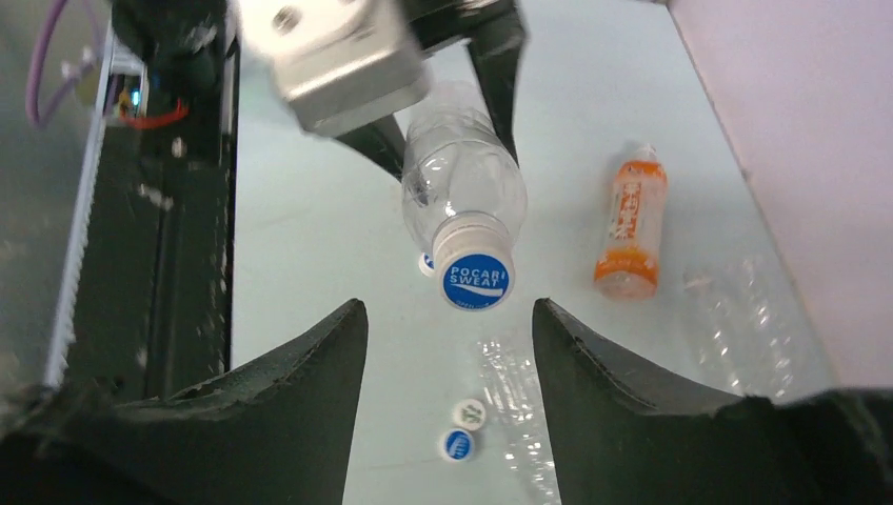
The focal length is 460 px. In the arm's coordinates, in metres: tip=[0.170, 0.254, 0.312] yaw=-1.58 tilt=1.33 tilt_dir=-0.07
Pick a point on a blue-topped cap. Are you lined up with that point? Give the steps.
Blue-topped cap: pixel (476, 280)
Going straight down, the gripper lands at: (372, 410)
Offset right in the image: about 0.012 m
Offset up in the image: about 0.013 m
Image right, in the arm's axes = (cos(yaw), sin(yaw)) = (cos(-1.58), sin(-1.58)) = (-0.009, -1.000)
Image up, in the arm's axes = (-sin(yaw), cos(yaw)) = (1.000, -0.009)
Move = offset right * image right + offset up * image up = 0.012 * (-0.009, -1.000) + 0.013 * (1.000, -0.009) = (0.013, -0.012) m
Goal = tip + move = (0.170, 0.254) + (0.013, -0.012) = (0.183, 0.242) m
Length of the move = sqrt(0.013^2 + (-0.012)^2) = 0.018 m
Lined up (within 0.02 m)? 0.018 < 0.02, so yes
